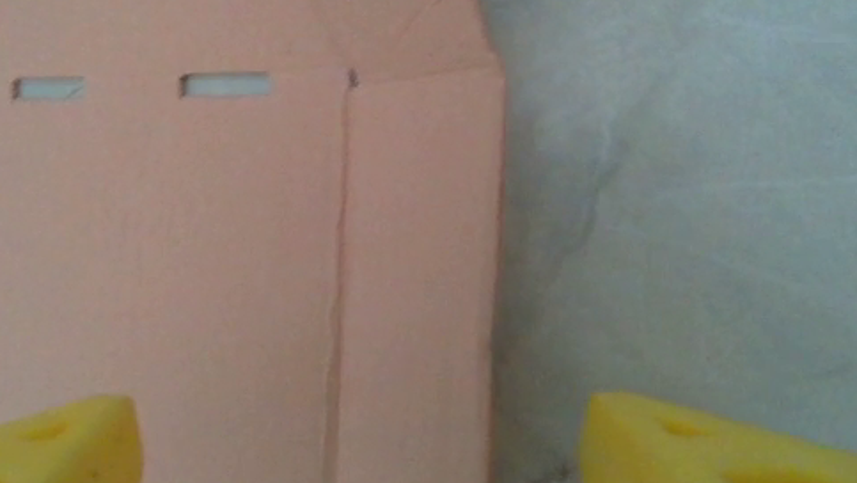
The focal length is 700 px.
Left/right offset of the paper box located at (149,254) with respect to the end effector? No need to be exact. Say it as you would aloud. left by four centimetres
